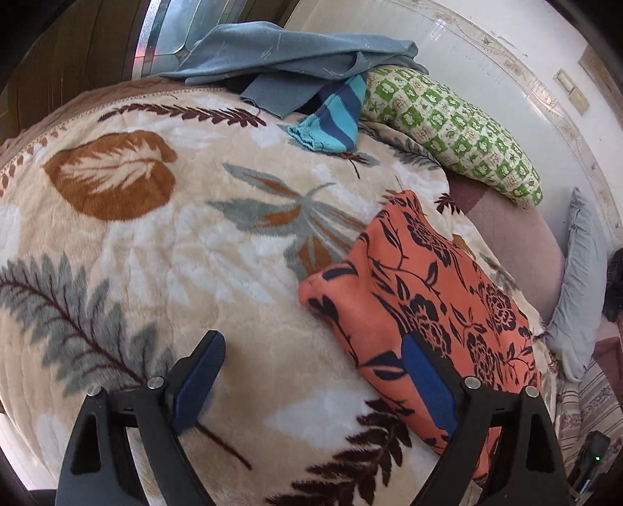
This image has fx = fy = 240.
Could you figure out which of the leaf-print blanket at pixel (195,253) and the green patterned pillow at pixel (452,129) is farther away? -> the green patterned pillow
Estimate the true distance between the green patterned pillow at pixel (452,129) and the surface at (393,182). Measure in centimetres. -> about 21 centimetres
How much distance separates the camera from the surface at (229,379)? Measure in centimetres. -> about 11 centimetres
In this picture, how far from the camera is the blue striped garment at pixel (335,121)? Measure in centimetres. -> about 35 centimetres
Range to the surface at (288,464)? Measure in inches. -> about 4 inches
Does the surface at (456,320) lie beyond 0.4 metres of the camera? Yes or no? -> no
